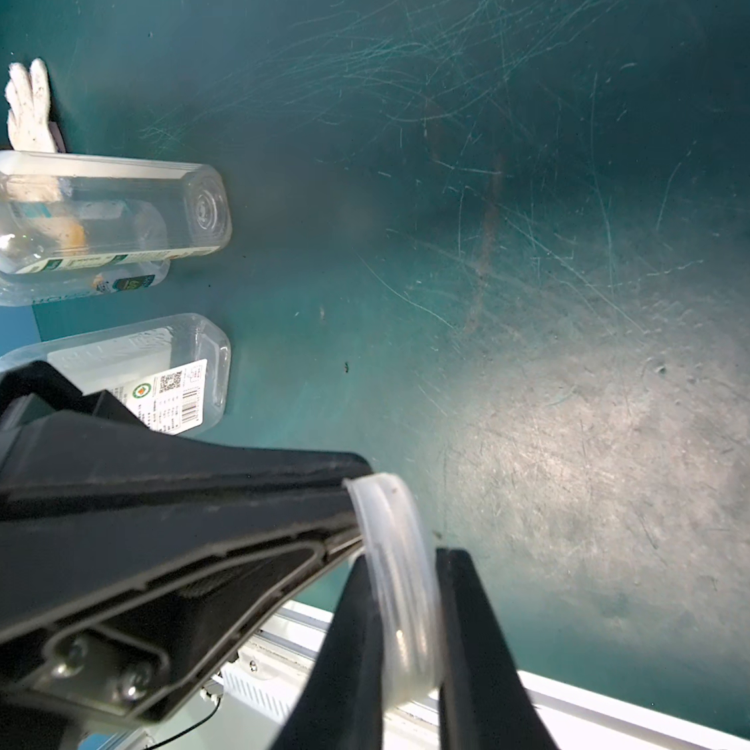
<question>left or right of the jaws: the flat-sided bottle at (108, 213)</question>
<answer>Left</answer>
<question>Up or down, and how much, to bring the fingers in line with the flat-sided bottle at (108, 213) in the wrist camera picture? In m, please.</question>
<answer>0.022 meters up</answer>
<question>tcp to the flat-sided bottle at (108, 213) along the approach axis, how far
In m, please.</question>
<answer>0.213 meters</answer>
